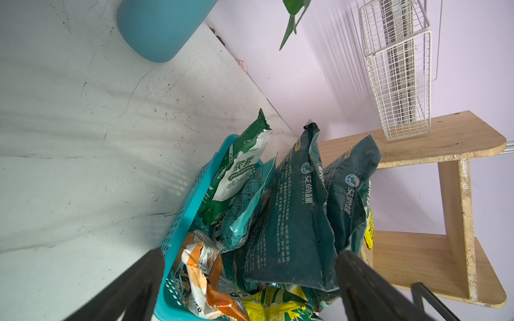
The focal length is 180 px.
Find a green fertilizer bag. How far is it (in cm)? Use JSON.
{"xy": [243, 154], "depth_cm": 23.3}
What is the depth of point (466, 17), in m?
0.367
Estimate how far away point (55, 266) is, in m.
0.210
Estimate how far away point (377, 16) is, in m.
0.385
